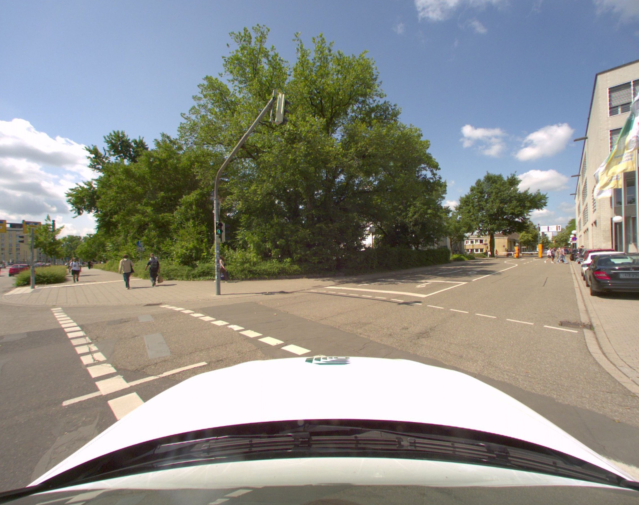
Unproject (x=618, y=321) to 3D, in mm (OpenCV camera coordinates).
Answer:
(6500, 1476, 5788)

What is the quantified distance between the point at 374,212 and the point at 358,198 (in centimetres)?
227

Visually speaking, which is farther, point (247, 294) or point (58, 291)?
point (58, 291)

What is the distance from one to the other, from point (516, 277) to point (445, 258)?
2100 centimetres

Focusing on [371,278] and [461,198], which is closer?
[371,278]

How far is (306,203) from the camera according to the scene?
20207 mm

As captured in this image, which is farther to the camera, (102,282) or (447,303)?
(102,282)

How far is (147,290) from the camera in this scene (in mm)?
13426

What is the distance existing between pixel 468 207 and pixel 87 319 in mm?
65960

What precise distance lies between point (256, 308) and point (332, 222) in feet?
45.0

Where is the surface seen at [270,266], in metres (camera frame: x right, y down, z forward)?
(-3.23, 0.89, 18.01)

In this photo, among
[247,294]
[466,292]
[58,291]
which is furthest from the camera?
[58,291]

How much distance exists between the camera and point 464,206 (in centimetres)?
5972

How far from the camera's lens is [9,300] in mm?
11823

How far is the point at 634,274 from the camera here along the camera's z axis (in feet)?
26.5

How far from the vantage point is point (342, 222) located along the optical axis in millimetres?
19903

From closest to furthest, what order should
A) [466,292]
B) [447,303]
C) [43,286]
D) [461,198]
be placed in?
1. [447,303]
2. [466,292]
3. [43,286]
4. [461,198]

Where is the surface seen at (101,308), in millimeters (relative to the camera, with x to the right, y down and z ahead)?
(-7354, 1871, 9281)

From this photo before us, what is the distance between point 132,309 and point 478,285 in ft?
44.5

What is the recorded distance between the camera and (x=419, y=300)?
877 centimetres

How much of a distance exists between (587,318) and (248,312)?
843 centimetres

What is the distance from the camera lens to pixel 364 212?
23.8 metres

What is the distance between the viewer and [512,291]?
10.4 m
